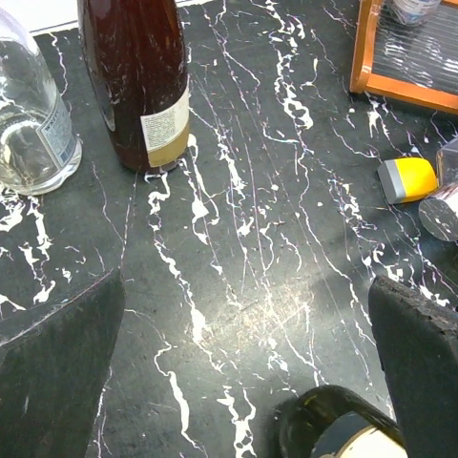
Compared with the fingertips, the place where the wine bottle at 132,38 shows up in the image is higher.
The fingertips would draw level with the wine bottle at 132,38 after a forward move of 17 cm.
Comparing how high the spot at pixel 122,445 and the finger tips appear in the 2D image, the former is lower.
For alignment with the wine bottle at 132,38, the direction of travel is left.
